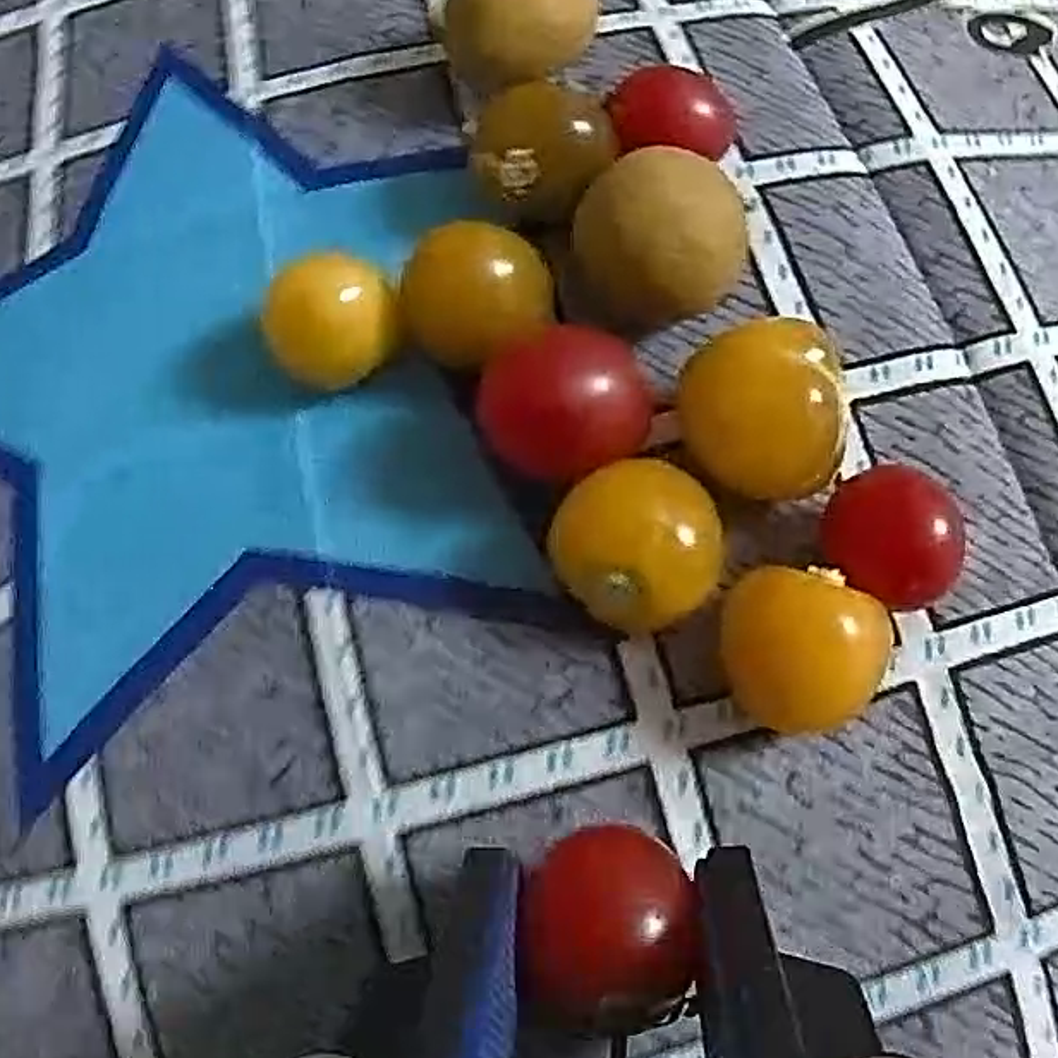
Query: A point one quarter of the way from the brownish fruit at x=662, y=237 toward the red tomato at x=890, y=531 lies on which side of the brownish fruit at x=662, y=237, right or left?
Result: Right.
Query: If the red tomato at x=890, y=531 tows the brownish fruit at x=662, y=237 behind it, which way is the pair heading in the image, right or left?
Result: Right.
